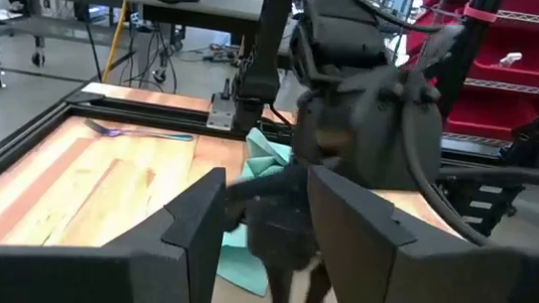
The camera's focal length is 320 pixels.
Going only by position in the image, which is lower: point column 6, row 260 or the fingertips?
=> point column 6, row 260
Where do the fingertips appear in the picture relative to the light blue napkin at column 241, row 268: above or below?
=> above
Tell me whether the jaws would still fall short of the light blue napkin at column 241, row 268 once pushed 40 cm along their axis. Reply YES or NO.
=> NO
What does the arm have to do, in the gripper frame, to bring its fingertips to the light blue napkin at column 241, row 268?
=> left: 0.8 cm, then down: 23.9 cm, then forward: 21.1 cm
